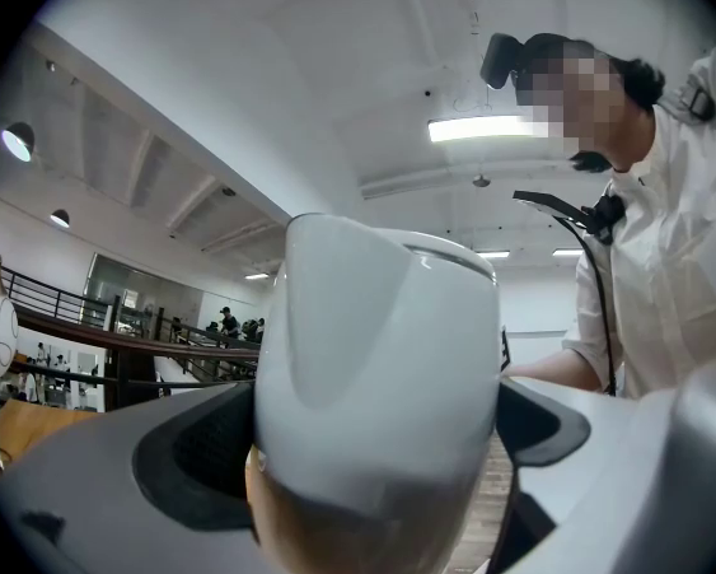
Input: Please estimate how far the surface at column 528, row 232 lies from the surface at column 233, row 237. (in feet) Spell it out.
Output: twenty-three feet
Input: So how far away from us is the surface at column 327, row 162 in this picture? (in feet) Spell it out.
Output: seven feet
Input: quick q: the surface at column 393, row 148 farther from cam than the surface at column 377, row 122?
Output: yes
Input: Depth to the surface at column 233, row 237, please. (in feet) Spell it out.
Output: fifteen feet
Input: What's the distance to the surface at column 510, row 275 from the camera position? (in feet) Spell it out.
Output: fourteen feet
